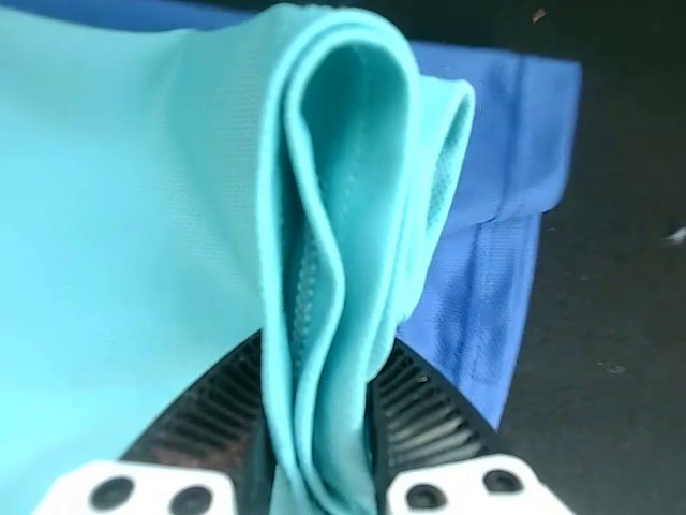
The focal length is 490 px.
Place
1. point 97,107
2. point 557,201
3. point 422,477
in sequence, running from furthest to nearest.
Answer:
point 557,201
point 97,107
point 422,477

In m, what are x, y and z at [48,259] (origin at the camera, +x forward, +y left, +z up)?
(0.158, 0.093, -0.003)

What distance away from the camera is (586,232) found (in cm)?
20.6

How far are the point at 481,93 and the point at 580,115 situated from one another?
45mm

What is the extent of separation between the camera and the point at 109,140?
157 millimetres

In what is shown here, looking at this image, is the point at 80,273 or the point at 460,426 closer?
the point at 460,426

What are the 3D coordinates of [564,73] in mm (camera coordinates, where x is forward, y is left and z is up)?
(196, -91, 71)

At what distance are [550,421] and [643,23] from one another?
0.17 m

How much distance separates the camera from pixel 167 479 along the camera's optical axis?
2.99 inches

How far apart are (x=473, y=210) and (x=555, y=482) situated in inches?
5.05

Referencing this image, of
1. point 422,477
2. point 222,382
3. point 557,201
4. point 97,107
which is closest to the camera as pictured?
point 422,477

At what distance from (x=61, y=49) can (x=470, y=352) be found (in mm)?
181

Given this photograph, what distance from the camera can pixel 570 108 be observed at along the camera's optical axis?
0.20m

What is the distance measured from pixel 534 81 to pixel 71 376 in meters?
0.20

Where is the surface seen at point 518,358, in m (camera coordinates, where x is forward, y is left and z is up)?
(0.206, -0.076, -0.046)

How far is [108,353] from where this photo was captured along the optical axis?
0.543 ft

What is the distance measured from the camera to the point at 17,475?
0.16 meters

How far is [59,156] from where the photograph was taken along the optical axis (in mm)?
155

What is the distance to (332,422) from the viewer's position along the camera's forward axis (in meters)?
0.10

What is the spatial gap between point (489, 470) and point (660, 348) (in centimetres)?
18.7

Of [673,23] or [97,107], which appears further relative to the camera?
[673,23]

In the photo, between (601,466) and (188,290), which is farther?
(601,466)

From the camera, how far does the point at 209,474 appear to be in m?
0.08
